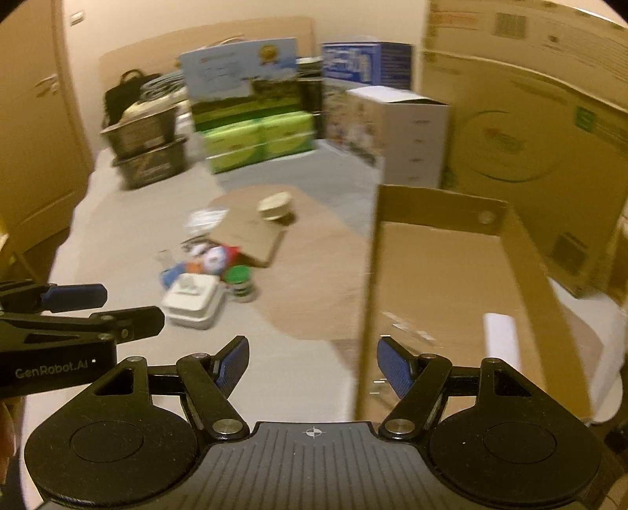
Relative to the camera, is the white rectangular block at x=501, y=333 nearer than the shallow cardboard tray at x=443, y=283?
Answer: Yes.
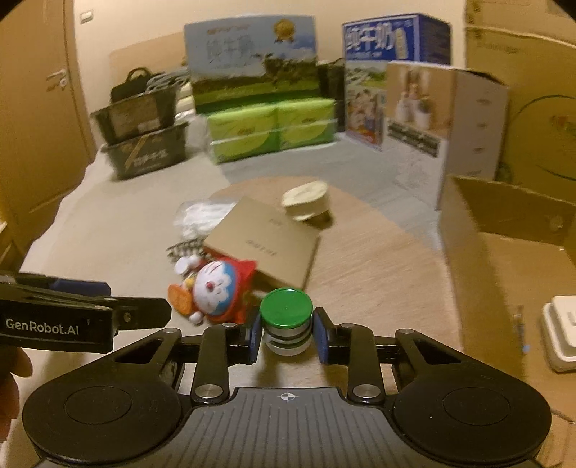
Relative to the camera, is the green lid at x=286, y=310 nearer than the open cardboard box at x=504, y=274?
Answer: Yes.
